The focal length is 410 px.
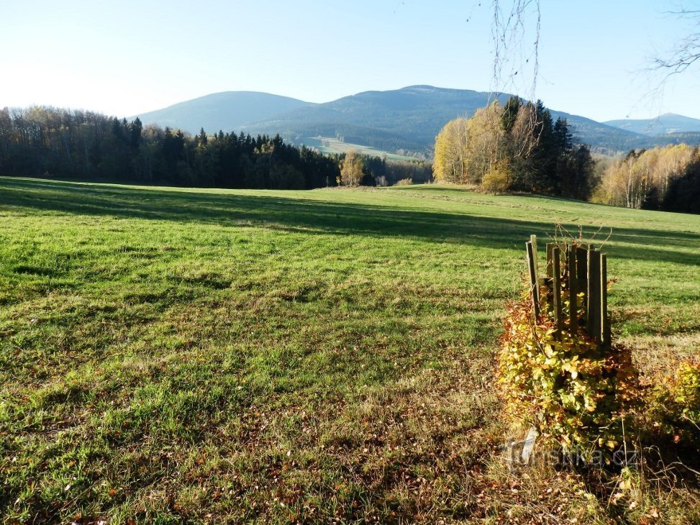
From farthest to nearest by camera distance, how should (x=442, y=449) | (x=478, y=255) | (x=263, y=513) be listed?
(x=478, y=255) → (x=442, y=449) → (x=263, y=513)

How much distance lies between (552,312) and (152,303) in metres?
8.80

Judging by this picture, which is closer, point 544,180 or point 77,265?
point 77,265

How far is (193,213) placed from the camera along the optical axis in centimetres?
2366

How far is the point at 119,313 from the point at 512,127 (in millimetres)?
8612

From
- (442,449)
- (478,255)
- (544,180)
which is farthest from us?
(544,180)

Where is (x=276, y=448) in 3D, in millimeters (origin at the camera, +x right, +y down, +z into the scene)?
(-913, 2315, 5129)

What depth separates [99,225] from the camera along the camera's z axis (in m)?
17.0

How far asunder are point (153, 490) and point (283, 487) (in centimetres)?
135

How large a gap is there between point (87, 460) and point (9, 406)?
183 cm

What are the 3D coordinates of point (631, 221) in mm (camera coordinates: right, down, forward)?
(27135, -3990, 39750)

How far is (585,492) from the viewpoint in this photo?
4160 mm

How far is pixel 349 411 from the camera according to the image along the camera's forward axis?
6117 millimetres

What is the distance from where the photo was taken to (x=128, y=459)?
4738 mm

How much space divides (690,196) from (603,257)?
324 feet

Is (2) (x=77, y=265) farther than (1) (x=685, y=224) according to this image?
No

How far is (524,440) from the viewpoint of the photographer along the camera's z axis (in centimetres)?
502

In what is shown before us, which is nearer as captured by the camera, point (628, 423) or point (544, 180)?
point (628, 423)

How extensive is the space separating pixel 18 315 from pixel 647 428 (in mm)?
10668

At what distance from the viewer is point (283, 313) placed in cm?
1021

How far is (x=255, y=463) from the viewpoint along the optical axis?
4844mm

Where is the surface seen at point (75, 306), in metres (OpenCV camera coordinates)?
(-5.98, 0.97, 8.99)

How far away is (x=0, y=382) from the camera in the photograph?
20.0ft
